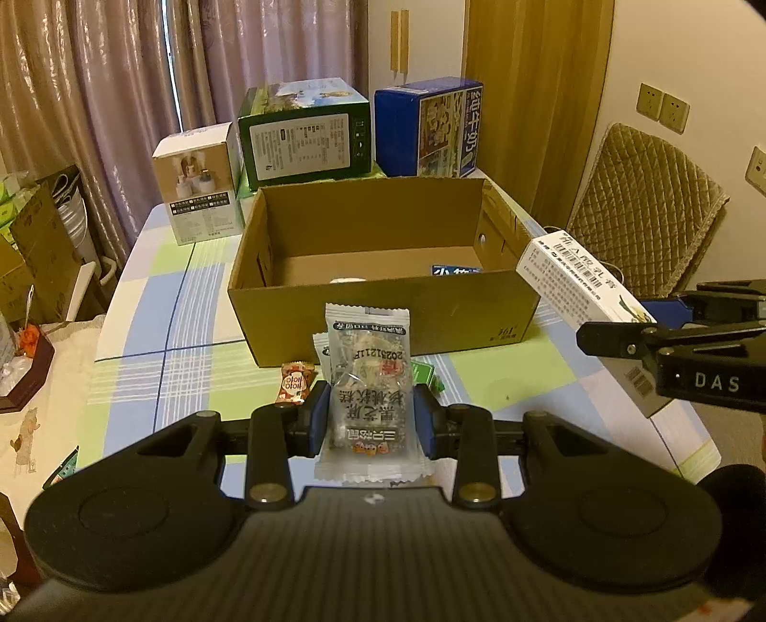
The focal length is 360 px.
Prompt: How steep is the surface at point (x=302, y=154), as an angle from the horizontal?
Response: ~89 degrees

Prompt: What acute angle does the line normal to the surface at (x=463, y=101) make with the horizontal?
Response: ~3 degrees

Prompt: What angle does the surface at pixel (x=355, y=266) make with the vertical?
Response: ~88 degrees

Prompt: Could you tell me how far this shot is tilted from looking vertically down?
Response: ~44 degrees

